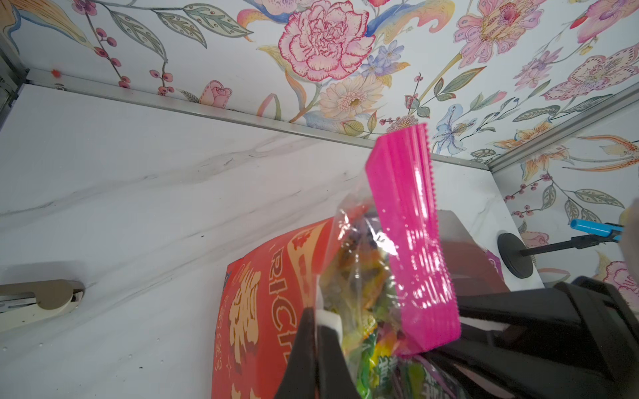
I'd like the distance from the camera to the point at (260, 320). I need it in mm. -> 134
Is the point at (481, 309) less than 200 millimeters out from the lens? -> yes
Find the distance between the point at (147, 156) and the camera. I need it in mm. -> 337
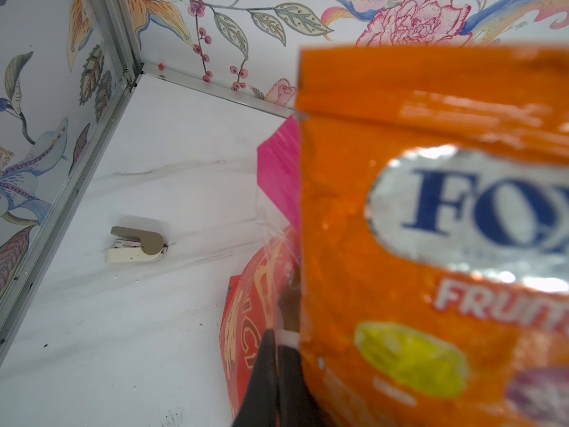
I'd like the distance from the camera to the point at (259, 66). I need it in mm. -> 411
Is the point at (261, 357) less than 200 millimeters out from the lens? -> yes
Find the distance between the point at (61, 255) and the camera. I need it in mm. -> 281
